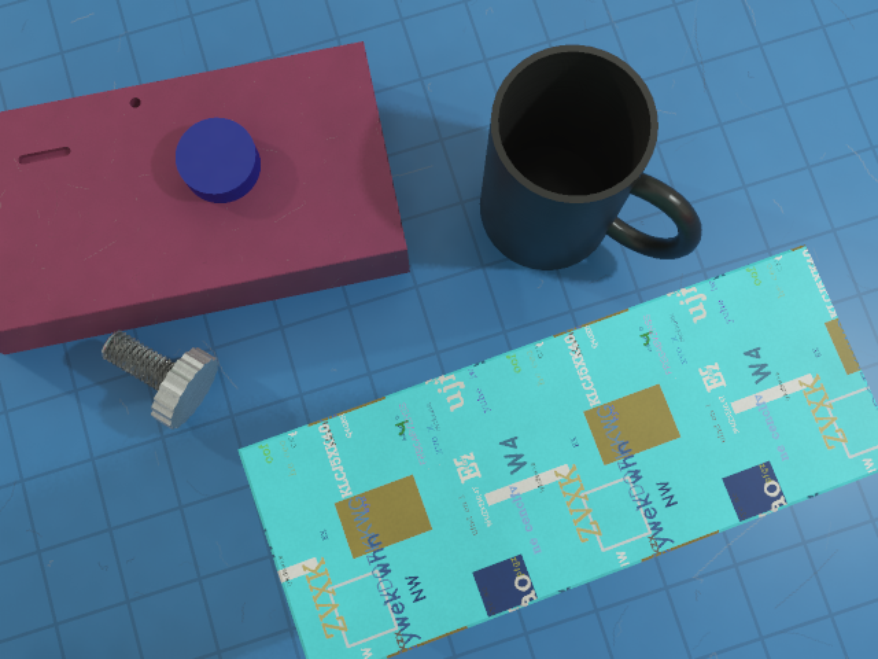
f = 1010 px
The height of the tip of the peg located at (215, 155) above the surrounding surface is 1.4 centimetres.
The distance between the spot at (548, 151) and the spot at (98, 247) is 22.2 centimetres.
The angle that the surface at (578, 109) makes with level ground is 90°.
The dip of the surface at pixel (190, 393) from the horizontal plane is 89°.
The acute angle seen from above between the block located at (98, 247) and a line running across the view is 12°.
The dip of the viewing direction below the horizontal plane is 80°.
